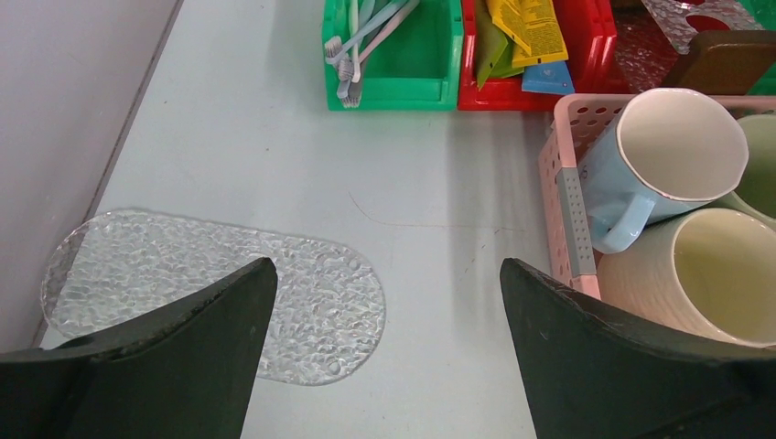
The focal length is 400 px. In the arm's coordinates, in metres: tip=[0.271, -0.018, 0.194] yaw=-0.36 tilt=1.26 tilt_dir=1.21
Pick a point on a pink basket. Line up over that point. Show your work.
Pink basket: at (586, 112)
Where the gripper would land: (390, 329)
Error right in the image ≈ 0.157 m
Error up in the image ≈ 0.161 m
Image right, in the arm's axes = (cos(yaw), sin(yaw)) = (cos(-0.36), sin(-0.36)) = (0.936, -0.352)
Image up, in the arm's axes = (-sin(yaw), cos(yaw)) = (0.352, 0.936)
Move = error right × image right + error up × image up = 0.157 × (0.936, -0.352) + 0.161 × (0.352, 0.936) = (0.204, 0.095) m
New position = tip + move = (0.271, -0.018) + (0.204, 0.095) = (0.475, 0.077) m
Distance to move = √(0.204² + 0.095²) = 0.225 m
Lined up to begin with (within 0.02 m)? 0.225 ≥ 0.02, so no
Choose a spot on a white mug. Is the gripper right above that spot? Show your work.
White mug: at (691, 279)
Where the gripper would land: (390, 329)
Error right in the image ≈ 0.241 m
Error up in the image ≈ 0.035 m
Image right, in the arm's axes = (cos(yaw), sin(yaw)) = (cos(-0.36), sin(-0.36)) = (0.936, -0.352)
Image up, in the arm's axes = (-sin(yaw), cos(yaw)) = (0.352, 0.936)
Move = error right × image right + error up × image up = 0.241 × (0.936, -0.352) + 0.035 × (0.352, 0.936) = (0.238, -0.052) m
New position = tip + move = (0.271, -0.018) + (0.238, -0.052) = (0.509, -0.070) m
Distance to move = √(0.238² + (-0.052)²) = 0.244 m
Lined up (within 0.02 m)? 0.244 ≥ 0.02, so no
